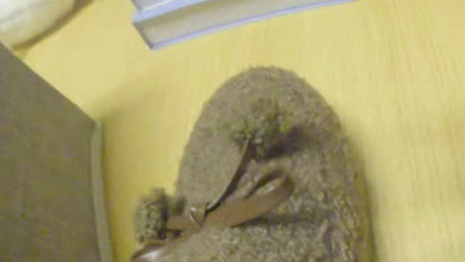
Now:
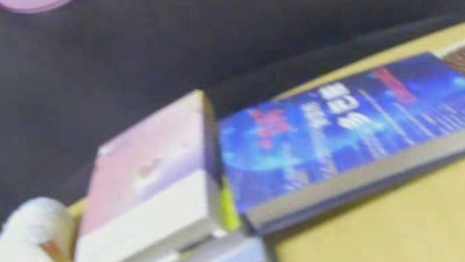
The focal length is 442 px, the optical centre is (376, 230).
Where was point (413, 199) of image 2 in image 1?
out of view
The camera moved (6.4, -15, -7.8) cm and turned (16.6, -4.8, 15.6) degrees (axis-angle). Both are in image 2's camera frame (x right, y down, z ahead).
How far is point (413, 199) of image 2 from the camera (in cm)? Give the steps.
In image 1: out of view, so can't triangulate
Depth by eye ≈ 43.4 cm
